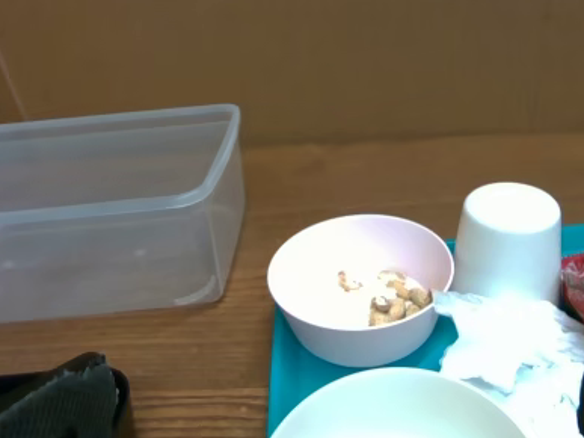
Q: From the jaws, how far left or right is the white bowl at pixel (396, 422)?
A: Right 0.024 metres.
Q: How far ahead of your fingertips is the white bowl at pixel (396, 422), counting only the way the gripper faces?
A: 0.099 metres.
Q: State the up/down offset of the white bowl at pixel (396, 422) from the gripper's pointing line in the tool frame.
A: Down 0.129 metres.
